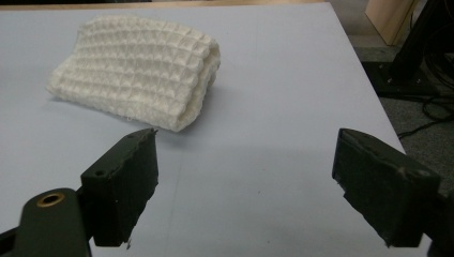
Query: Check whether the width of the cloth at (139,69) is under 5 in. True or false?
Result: True.
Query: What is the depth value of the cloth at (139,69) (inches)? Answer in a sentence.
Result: The camera is 7 in from the cloth at (139,69).
